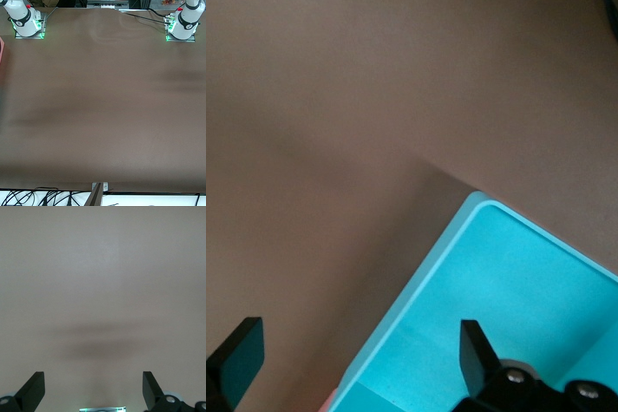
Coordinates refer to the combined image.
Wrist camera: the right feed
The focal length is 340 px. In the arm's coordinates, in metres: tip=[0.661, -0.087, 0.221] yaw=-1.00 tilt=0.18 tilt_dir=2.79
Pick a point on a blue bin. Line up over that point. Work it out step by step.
Blue bin: at (523, 291)
Spot straight below the gripper: (402, 217)
Gap right in the picture ≈ 0.135 m
Gap up in the picture ≈ -0.082 m
Picture right, in the arm's axes = (cos(yaw), sin(yaw)) = (cos(-1.00), sin(-1.00)) = (0.540, -0.841)
Picture up, in the arm's axes = (-sin(yaw), cos(yaw)) = (0.841, 0.540)
Move = gap right · picture right + gap up · picture up = 0.135 · (0.540, -0.841) + (-0.082) · (0.841, 0.540) = (0.004, -0.158) m
Goal = tip + move = (0.661, -0.087) + (0.004, -0.158) = (0.665, -0.245) m
Distance to move = √(0.004² + (-0.158)²) = 0.158 m
Lined up to begin with (within 0.02 m)? 0.158 ≥ 0.02, so no
